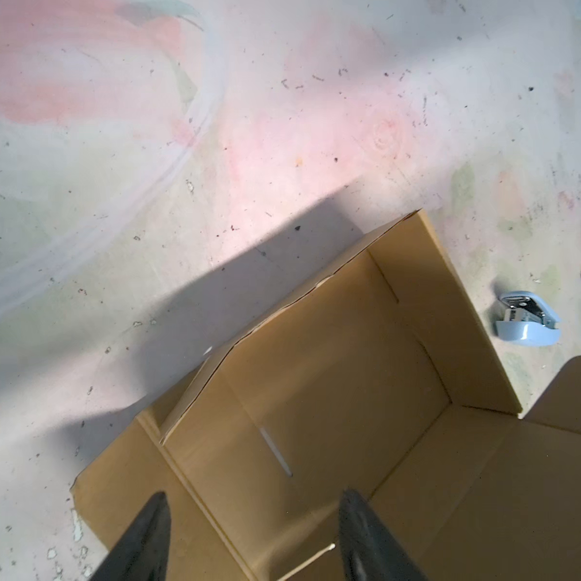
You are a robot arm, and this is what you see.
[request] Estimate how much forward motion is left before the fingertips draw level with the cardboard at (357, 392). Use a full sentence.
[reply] The gripper's remaining advance to be level with the cardboard at (357, 392) is 5.1 in.
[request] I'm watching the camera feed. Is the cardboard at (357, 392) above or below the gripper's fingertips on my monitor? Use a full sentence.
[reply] The cardboard at (357, 392) appears above the gripper's fingertips in the camera image.
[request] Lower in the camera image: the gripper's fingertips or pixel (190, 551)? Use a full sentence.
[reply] Pixel (190, 551) is lower in the camera image.
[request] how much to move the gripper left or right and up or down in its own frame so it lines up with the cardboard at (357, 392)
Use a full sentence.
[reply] The sideways and vertical offset from the gripper's axis to the cardboard at (357, 392) is 3.1 in right and 2.6 in down.
